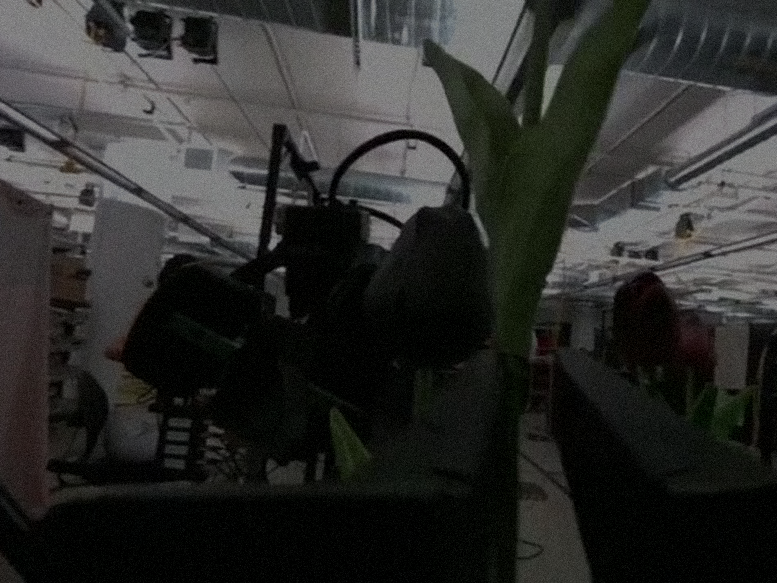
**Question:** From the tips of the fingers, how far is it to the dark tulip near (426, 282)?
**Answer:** 43 millimeters

